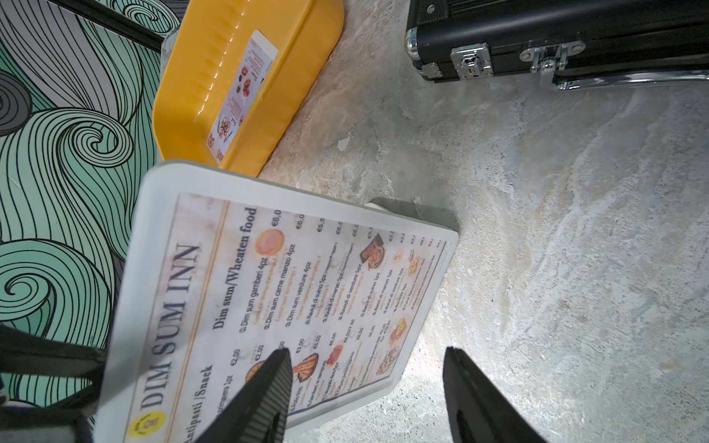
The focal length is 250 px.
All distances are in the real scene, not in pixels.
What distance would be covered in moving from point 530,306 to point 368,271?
14.0 centimetres

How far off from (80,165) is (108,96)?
16.1 centimetres

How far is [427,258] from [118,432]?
0.662 ft

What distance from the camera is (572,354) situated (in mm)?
189

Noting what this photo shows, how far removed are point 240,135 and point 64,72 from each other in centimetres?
54.4

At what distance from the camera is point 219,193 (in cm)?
10.9

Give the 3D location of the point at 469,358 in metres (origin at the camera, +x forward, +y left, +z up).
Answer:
(0.079, -0.036, -0.040)

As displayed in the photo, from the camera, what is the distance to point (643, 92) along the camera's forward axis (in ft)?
0.565

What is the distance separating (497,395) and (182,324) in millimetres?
125

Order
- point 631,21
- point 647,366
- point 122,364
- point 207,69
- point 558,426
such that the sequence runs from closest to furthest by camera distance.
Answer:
point 122,364, point 631,21, point 647,366, point 558,426, point 207,69

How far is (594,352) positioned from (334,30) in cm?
37.7

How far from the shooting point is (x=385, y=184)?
279 mm

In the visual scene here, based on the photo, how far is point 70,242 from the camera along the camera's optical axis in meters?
0.558

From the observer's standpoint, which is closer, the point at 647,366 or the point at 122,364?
the point at 122,364

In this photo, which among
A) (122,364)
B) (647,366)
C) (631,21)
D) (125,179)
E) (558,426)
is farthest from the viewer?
(125,179)

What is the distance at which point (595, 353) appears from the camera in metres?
0.182

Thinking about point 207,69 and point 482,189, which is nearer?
point 482,189

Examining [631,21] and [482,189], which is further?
[482,189]

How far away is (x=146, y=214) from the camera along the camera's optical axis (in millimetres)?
97

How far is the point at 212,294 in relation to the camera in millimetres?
120

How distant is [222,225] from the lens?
0.373 feet

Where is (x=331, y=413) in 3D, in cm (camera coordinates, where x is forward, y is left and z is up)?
(21.0, 1.8, -14.5)

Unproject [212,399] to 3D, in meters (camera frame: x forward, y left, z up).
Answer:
(0.140, 0.076, -0.089)
